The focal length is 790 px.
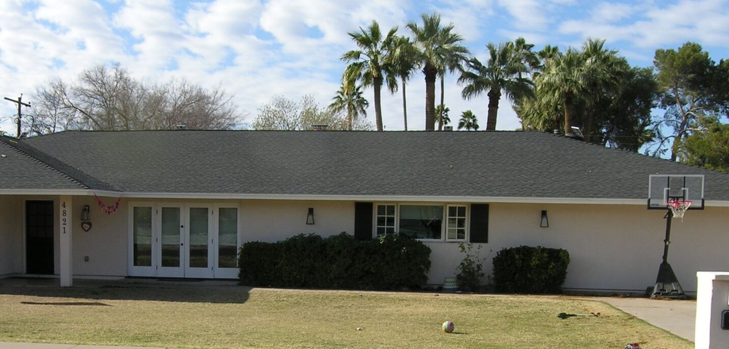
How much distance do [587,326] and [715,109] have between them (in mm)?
48617

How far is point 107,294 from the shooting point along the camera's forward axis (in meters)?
16.2

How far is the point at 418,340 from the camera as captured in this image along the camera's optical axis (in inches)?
449

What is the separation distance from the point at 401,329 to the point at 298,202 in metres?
6.61

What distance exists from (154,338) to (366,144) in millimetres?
12074

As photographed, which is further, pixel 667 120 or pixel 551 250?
pixel 667 120

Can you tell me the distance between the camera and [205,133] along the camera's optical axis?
23.3 metres

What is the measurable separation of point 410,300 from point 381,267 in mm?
1865

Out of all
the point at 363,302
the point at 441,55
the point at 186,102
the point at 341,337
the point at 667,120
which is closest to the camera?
the point at 341,337

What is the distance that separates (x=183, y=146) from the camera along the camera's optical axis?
71.8 feet

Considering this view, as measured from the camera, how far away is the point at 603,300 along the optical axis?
1643 centimetres

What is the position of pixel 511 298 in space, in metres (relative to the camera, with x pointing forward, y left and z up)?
(16.29, -2.94, -2.49)

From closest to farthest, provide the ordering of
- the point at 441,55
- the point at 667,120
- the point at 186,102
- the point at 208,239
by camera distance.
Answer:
the point at 208,239 → the point at 441,55 → the point at 186,102 → the point at 667,120

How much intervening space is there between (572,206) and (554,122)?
2390cm

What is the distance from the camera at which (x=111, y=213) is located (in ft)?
60.9

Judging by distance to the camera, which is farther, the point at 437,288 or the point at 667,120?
the point at 667,120

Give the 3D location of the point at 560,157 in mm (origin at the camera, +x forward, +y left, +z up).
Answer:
(20423, -4918, 444)

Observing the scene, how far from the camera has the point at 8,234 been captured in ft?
61.5

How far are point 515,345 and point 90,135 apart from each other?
644 inches

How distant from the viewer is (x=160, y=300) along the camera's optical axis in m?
15.4

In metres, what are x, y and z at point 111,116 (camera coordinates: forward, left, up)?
(47.08, 15.37, 3.52)

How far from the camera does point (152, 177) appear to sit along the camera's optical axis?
737 inches

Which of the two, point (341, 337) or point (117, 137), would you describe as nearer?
point (341, 337)
